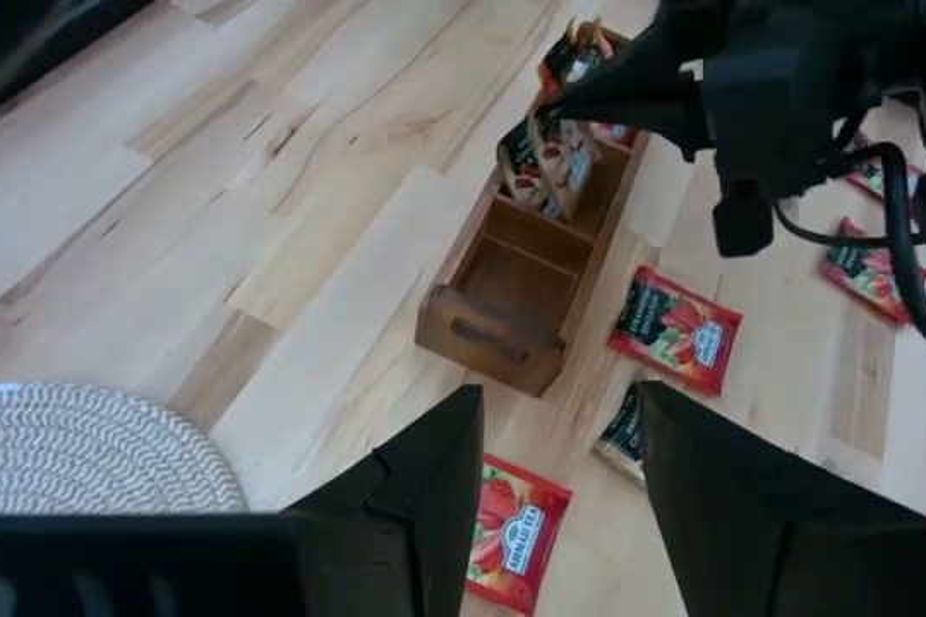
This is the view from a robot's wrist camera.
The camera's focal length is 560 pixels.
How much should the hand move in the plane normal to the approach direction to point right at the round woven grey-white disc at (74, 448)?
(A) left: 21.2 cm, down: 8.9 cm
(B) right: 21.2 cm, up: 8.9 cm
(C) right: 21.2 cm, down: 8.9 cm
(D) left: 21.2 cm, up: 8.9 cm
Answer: A
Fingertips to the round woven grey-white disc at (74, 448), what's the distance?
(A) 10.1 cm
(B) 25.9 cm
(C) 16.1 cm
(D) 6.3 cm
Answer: B
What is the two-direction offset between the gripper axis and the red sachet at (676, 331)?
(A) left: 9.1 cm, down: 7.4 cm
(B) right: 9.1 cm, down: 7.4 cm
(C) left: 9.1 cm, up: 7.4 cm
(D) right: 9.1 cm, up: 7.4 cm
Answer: B
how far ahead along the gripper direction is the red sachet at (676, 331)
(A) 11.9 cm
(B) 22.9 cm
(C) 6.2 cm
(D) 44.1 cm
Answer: B
